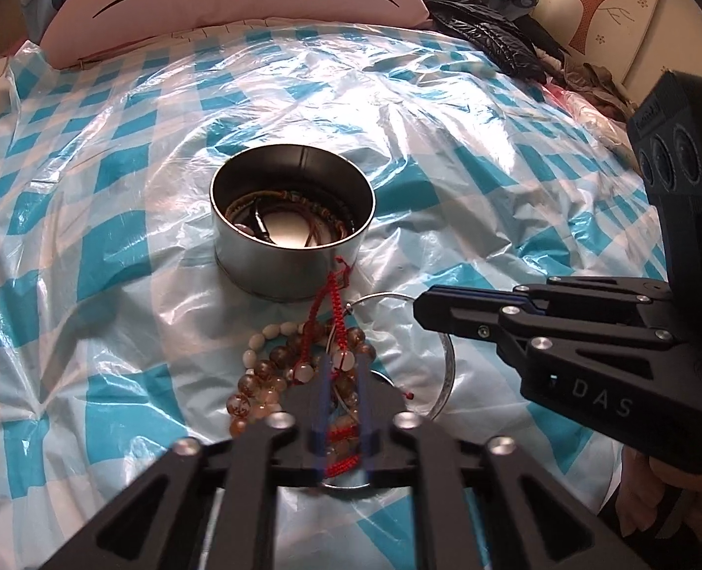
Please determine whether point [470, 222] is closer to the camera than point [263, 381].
no
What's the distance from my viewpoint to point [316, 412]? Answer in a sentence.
Its depth is about 8.1 centimeters.
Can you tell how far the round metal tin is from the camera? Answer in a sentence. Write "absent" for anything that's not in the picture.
It's 15.7 centimeters away.
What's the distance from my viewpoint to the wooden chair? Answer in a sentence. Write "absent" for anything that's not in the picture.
absent
